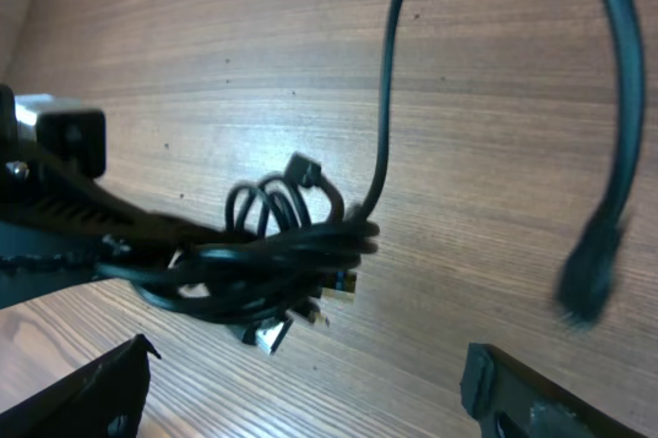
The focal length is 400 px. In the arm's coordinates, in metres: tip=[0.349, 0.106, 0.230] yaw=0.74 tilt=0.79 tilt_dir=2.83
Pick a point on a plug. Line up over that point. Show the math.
Plug: at (583, 291)
Going straight down, the gripper lands at: (454, 327)
Error right in the image ≈ 0.088 m
Error up in the image ≈ 0.025 m
Image right, in the arm's axes = (cos(yaw), sin(yaw)) = (cos(0.74), sin(0.74)) = (0.738, 0.674)
Image up, in the arm's axes = (-sin(yaw), cos(yaw)) = (-0.674, 0.738)
Move = error right · image right + error up · image up = 0.088 · (0.738, 0.674) + 0.025 · (-0.674, 0.738) = (0.048, 0.078) m
Goal = tip + move = (0.349, 0.106) + (0.048, 0.078) = (0.397, 0.184) m
Length of the move = √(0.048² + 0.078²) = 0.092 m
Lined up before the move (within 0.02 m)? 0.092 ≥ 0.02, so no
